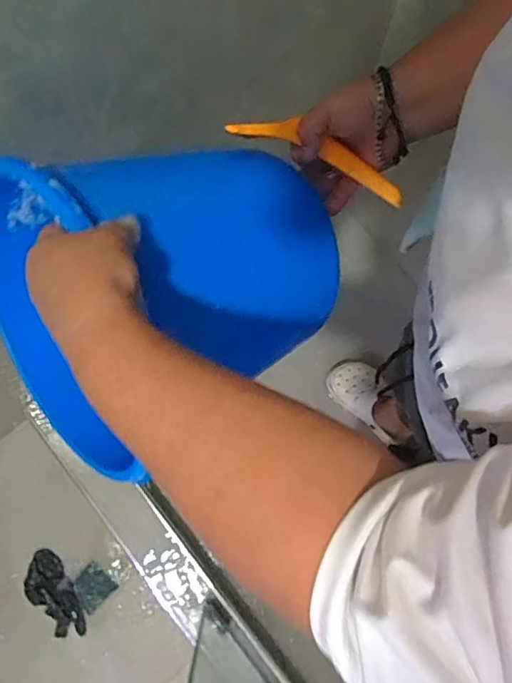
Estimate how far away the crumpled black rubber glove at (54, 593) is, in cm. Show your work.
Opposite edges: (37, 549), (81, 636)
Actual size ≈ 19.3 cm
Size in the image = √((81 - 37)² + (636 - 549)²) = 97 px
Focal length ≈ 520 px
Depth = focal length · actual size / size in the image = 520 · 19.3 / 97 = 103.5 cm
